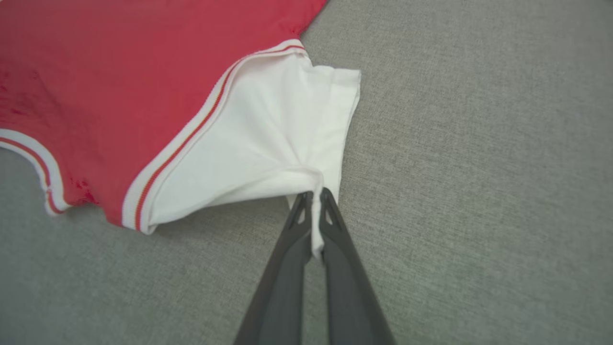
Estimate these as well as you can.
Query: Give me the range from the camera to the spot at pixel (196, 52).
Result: about 175 mm
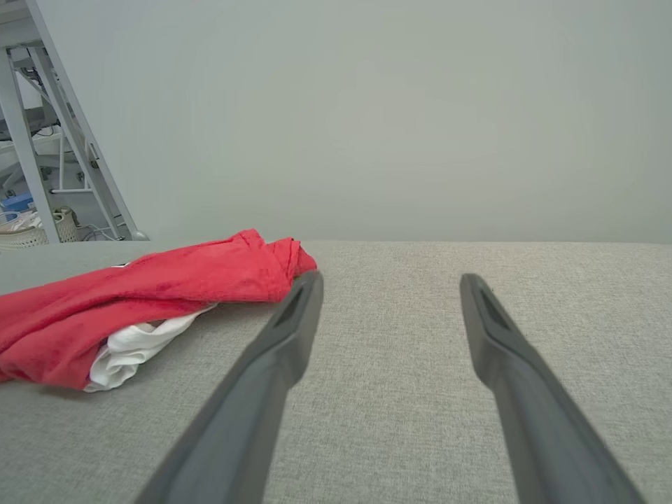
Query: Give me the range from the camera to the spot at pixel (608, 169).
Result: about 466 mm
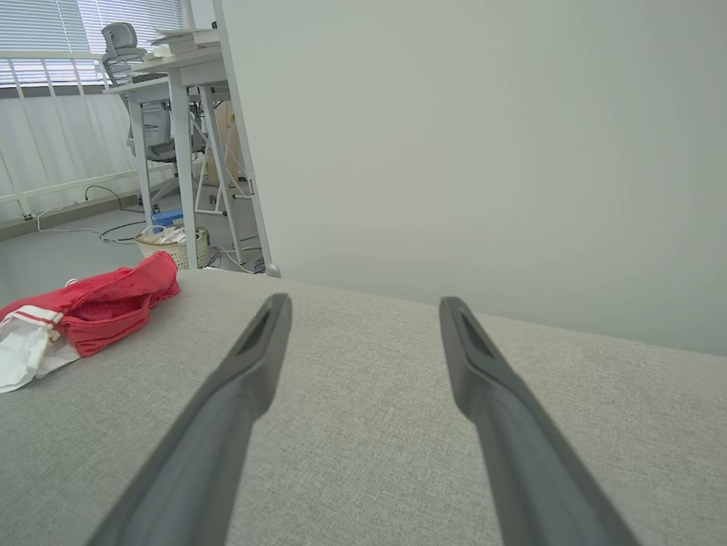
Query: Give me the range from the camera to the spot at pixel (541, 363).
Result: about 348 mm
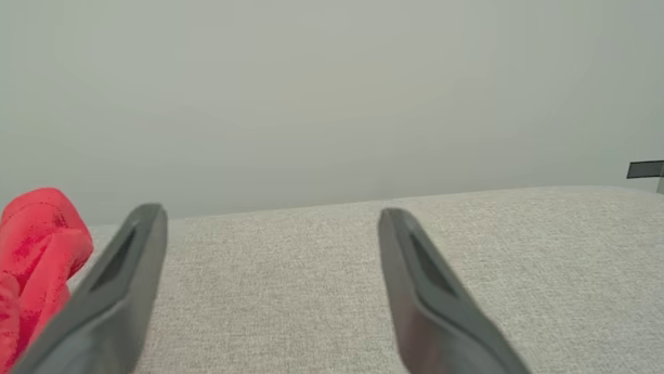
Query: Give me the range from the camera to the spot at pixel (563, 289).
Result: about 332 mm
